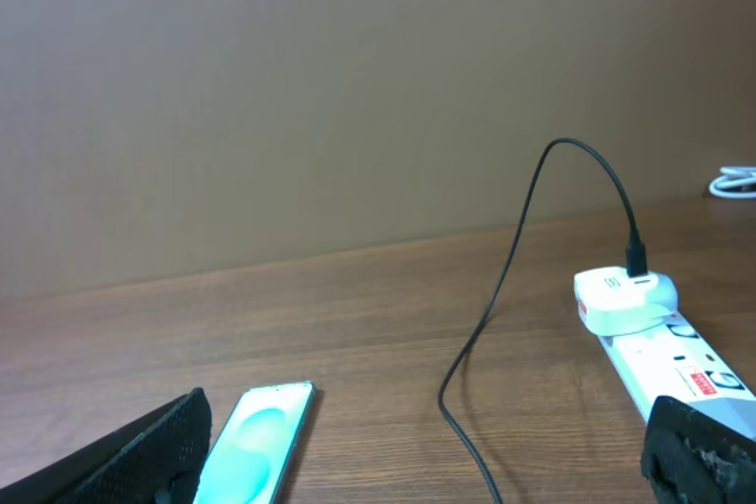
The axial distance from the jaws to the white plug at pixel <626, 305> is 21.5 centimeters.
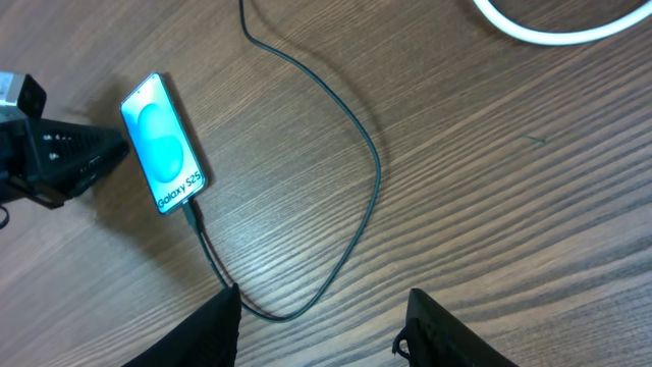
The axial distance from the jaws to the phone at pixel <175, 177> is 23.7 centimeters.
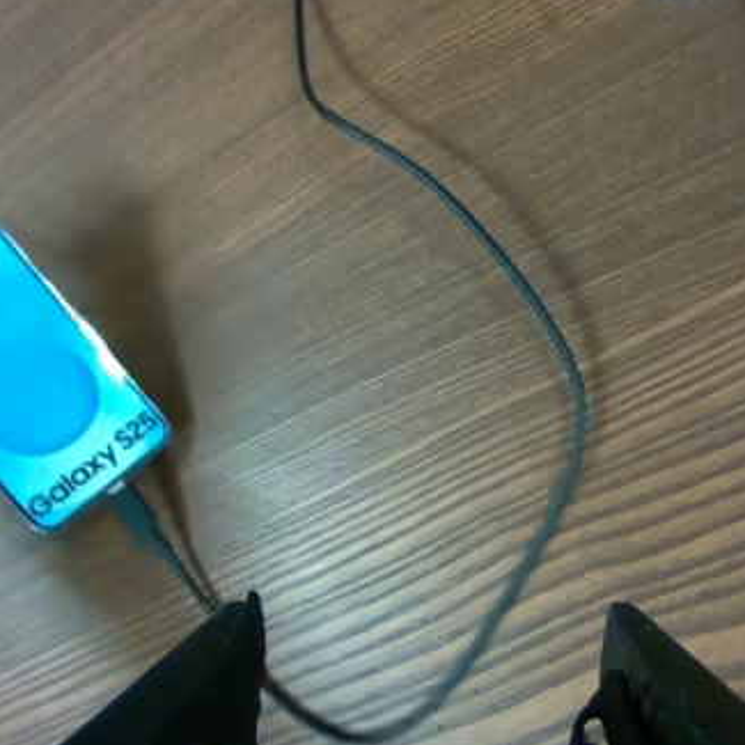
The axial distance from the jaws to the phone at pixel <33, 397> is 20.8 centimeters.
